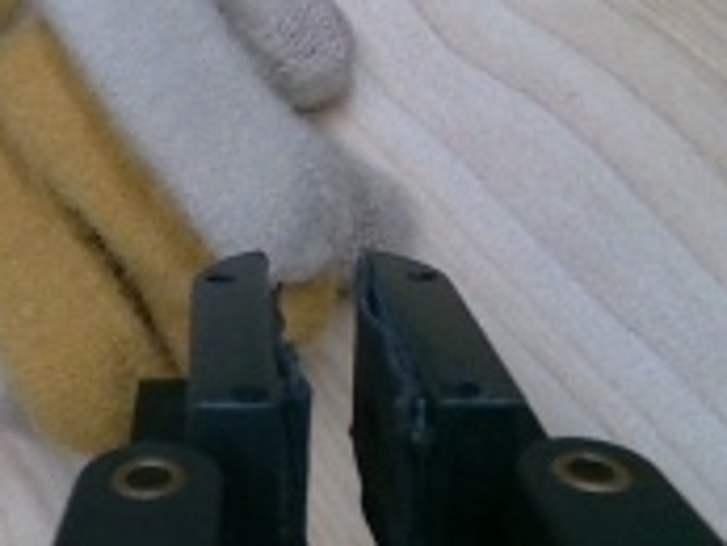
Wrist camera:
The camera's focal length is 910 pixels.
What distance separates the surface at (81, 333) from the plush toy near (39, 157)? 3.1 cm
dist the surface at (292, 77) to the surface at (384, 170)? 2.4 cm
How far back from the lens is the plush toy near (39, 157)? 14.3 cm
Distance from camera: which is greater, the surface at (81, 333) or the surface at (384, 170)? the surface at (384, 170)
